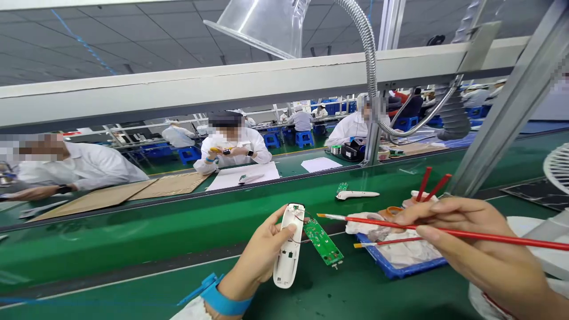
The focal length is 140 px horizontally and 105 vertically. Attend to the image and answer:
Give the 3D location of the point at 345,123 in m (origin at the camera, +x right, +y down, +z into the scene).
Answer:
(0.485, -0.380, 1.104)

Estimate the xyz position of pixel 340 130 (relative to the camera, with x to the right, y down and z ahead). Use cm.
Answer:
(46.1, -31.6, 113.8)

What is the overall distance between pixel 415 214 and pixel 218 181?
818mm

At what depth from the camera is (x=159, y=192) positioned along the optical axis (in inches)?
28.65

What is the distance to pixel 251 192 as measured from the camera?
2.117ft

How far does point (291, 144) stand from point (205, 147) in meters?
4.71

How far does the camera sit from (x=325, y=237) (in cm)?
23.1

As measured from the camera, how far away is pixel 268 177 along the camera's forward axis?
0.74 meters

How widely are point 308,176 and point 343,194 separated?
8.74 inches

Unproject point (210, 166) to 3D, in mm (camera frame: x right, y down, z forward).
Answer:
(-448, 56, 833)

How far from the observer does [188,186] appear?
762 millimetres

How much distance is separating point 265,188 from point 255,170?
248 mm

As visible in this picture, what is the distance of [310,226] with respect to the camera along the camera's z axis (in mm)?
246

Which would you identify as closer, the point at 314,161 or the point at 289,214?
the point at 289,214

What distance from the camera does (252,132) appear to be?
3.281 feet

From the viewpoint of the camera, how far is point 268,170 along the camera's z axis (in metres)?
0.84

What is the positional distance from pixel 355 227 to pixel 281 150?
541.4 centimetres

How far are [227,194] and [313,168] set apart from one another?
47.9cm

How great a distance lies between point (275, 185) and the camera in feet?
2.18
